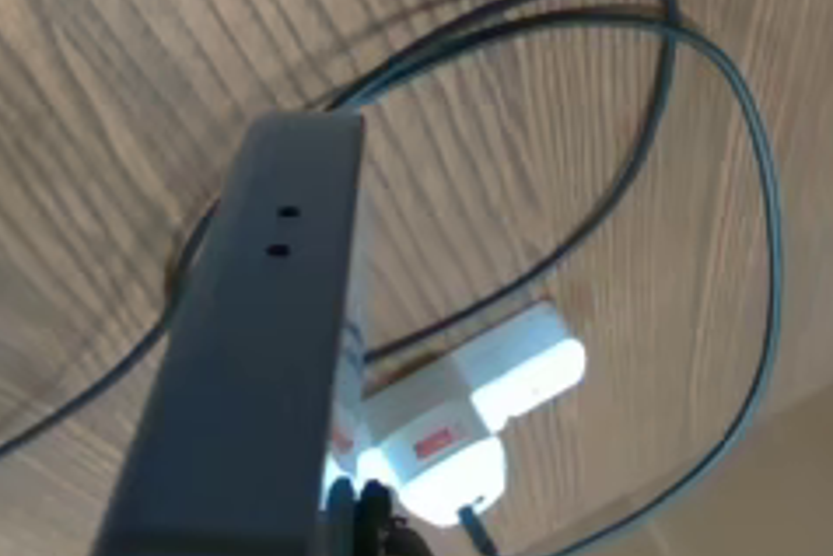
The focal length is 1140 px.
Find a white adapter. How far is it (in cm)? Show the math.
Pixel: (435, 417)
Edge pixels: (438, 357), (507, 475)
Size in pixels = √((507 − 438)² + (475 − 357)²) = 137 px
Real size ≈ 6.0 cm
Depth = focal length × real size / size in pixels = 1140 × 6.0 / 137 = 49.9 cm
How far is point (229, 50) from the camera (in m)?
0.316
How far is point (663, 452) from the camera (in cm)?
82.1
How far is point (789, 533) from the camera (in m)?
0.826
